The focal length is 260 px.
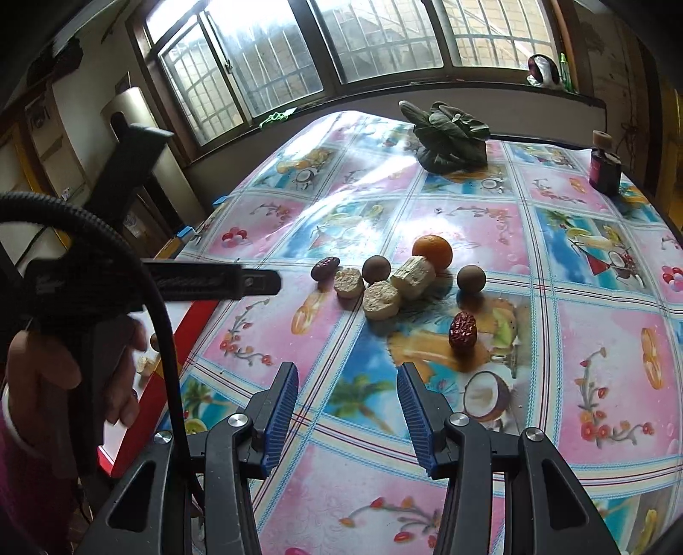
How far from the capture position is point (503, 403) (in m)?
0.13

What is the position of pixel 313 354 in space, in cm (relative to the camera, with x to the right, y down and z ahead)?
(-2.3, 3.9, 19.8)

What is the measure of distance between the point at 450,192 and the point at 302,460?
335 millimetres

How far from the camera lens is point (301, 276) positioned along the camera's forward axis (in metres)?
0.27

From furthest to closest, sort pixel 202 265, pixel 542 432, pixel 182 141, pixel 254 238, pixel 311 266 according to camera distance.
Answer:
pixel 182 141 → pixel 254 238 → pixel 311 266 → pixel 202 265 → pixel 542 432

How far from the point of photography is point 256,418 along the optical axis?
7.6cm

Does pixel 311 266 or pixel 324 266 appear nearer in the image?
pixel 324 266

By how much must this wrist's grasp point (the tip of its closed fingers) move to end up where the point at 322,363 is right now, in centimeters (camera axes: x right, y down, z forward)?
(-1.7, 0.7, 6.2)

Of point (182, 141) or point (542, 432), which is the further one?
point (182, 141)

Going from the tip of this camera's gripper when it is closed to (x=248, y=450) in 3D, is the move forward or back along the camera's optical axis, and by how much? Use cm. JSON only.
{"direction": "back", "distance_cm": 6.5}

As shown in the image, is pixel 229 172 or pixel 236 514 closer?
pixel 236 514

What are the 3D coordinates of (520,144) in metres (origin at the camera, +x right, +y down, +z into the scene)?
(0.363, -0.328, 0.377)

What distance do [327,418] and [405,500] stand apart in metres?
0.07

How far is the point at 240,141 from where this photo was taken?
1366mm

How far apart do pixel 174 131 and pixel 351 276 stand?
220.6cm

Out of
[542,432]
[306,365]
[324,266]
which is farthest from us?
[324,266]

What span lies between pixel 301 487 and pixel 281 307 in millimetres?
162

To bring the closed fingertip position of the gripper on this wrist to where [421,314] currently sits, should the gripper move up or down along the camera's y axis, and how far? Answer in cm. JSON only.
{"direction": "up", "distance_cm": 2.8}

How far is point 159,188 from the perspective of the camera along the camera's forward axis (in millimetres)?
1398

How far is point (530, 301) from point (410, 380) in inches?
5.42

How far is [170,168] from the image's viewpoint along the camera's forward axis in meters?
1.44

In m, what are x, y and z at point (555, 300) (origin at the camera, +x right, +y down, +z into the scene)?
(0.165, -0.002, 0.157)

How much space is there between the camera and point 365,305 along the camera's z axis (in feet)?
0.65

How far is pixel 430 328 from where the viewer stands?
183 mm

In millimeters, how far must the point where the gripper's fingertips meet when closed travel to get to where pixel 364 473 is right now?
62

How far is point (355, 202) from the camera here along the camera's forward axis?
1.150 ft

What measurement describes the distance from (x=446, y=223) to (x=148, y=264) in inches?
10.43
